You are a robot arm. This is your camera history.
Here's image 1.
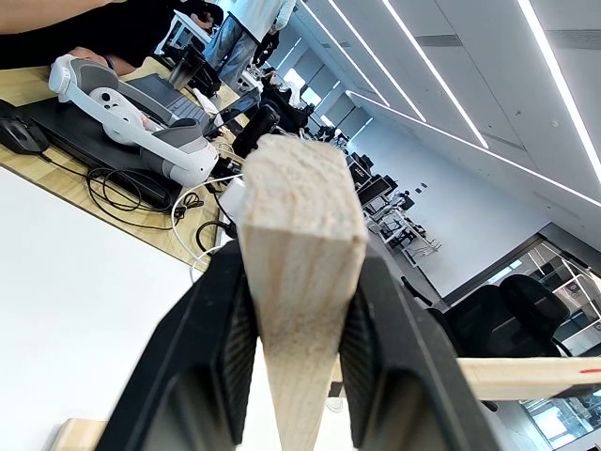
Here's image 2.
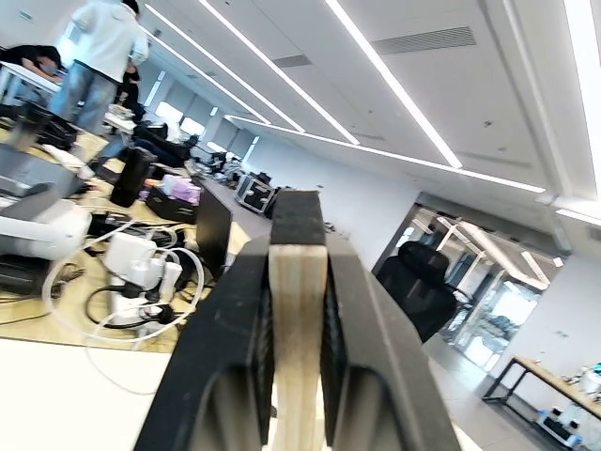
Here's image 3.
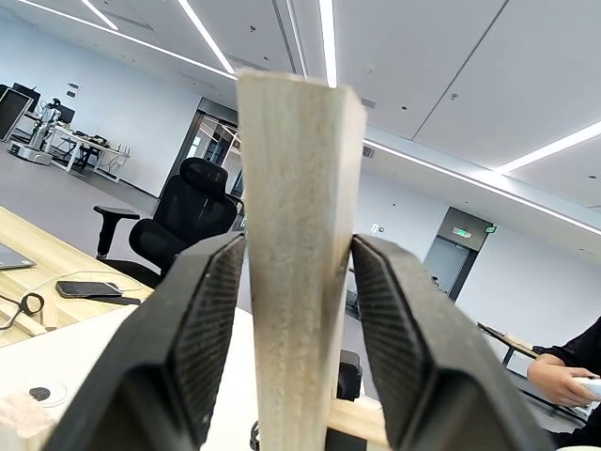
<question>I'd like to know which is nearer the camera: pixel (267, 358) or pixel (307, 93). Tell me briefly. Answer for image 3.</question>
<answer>Looking at pixel (267, 358) and pixel (307, 93), the camera sits closer to pixel (307, 93).</answer>
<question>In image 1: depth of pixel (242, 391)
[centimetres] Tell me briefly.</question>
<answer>Pixel (242, 391) has a depth from the camera of 6.8 cm.</answer>
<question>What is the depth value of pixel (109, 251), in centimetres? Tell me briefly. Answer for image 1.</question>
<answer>Along the camera's viewing axis, pixel (109, 251) is 39.0 cm out.</answer>
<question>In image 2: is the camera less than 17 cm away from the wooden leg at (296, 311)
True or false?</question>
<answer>true</answer>
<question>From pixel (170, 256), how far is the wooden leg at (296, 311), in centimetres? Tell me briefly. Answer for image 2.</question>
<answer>From pixel (170, 256) to the wooden leg at (296, 311) it is 63.1 cm.</answer>
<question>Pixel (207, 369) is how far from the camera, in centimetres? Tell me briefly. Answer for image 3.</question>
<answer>From where the picture was taken, pixel (207, 369) is about 6.5 cm away.</answer>
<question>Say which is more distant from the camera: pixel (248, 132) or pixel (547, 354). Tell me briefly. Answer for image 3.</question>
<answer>Of pixel (248, 132) and pixel (547, 354), the camera is farther from pixel (547, 354).</answer>
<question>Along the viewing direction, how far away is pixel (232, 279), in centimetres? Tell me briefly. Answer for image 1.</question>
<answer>Measured from the camera, pixel (232, 279) is 6.7 cm away.</answer>
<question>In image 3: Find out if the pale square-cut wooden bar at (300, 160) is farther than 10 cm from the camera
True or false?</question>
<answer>false</answer>
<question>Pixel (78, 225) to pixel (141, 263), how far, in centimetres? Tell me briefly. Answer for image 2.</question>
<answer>The real-world distance between pixel (78, 225) and pixel (141, 263) is approximately 12.6 cm.</answer>
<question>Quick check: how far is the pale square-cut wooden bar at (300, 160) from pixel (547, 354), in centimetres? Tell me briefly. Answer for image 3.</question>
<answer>The Euclidean distance from the pale square-cut wooden bar at (300, 160) to pixel (547, 354) measures 118.4 cm.</answer>
